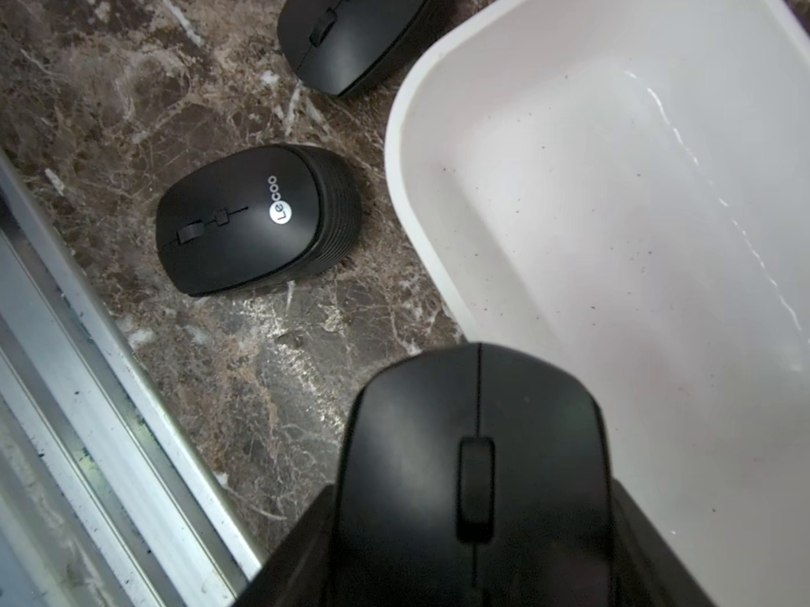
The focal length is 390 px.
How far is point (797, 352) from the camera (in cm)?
20.4
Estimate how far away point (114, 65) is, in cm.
20.7
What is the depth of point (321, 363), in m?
0.199
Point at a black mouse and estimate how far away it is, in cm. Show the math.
Position in the image: (259, 221)
Endpoints: (156, 235), (358, 198)
Size in pixels = √((358 - 156)² + (235 - 198)²) = 205 px
Physical size ≈ 9.8 cm
Depth = focal length · physical size / size in pixels = 390 · 9.8 / 205 = 18.6 cm
